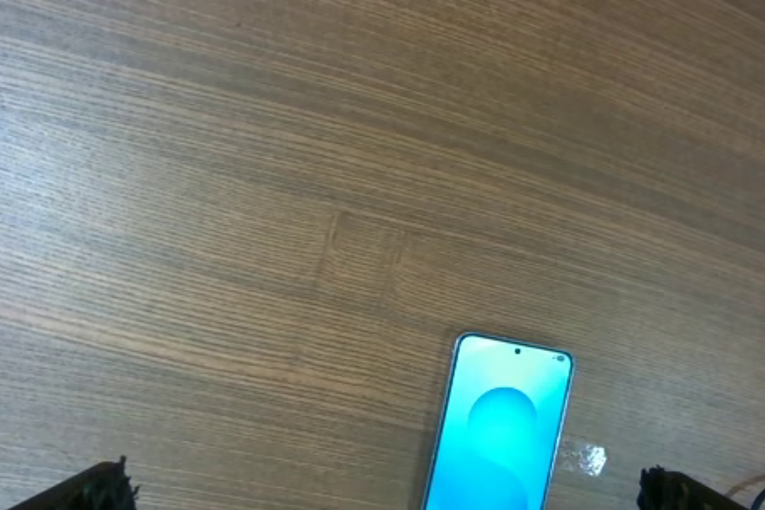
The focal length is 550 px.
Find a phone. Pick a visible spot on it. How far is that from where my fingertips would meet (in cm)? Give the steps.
Where the fingertips would meet: at (391, 496), depth: about 9.5 cm
Phone: at (509, 379), depth: about 30.1 cm
Forward = object depth - fingertip depth = 30.1 - 9.5 = 20.6 cm
Right of the fingertips: about 6.3 cm
Down from the fingertips: about 0.9 cm
Distance = sqrt(forward^2 + right^2 + down^2) = sqrt(20.6^2 + 6.3^2 + 0.9^2) = 21.6 cm
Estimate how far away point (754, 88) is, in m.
0.33
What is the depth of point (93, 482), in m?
0.09
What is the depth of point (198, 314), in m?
0.28
